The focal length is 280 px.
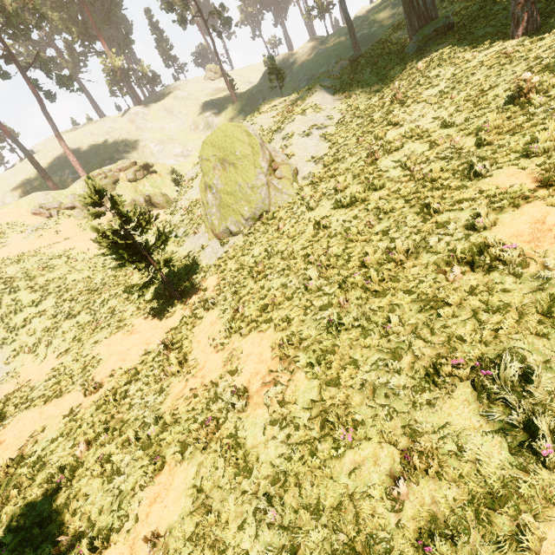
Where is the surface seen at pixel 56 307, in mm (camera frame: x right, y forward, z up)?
(-13595, 17094, -1843)

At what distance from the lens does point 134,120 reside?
2158 inches

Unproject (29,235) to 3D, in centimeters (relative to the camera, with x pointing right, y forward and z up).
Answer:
(-2382, 2661, 403)

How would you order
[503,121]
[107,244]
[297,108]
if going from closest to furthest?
[503,121], [107,244], [297,108]

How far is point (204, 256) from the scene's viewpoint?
14.9m

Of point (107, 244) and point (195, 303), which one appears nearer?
point (107, 244)

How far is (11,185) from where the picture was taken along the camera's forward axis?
168ft

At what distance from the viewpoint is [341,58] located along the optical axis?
1211 inches

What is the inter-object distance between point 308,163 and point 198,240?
7561mm

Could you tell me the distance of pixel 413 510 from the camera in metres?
3.37

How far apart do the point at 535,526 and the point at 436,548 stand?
1.01 m

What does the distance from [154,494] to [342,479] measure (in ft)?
13.1

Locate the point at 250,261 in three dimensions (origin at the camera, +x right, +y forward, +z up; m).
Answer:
(-1.14, 11.62, 0.67)

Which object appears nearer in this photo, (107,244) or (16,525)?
(16,525)

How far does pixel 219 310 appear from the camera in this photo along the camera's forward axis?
10578mm

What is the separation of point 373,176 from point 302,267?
4.46 meters

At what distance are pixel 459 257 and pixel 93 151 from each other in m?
64.0

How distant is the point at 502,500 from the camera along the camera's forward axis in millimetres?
3029

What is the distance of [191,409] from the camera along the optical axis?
6.95 m

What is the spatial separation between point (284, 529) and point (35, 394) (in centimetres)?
1327

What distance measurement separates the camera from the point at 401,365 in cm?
458

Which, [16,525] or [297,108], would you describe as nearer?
[16,525]

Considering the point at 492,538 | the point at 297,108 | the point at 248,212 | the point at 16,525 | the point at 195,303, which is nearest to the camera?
the point at 492,538
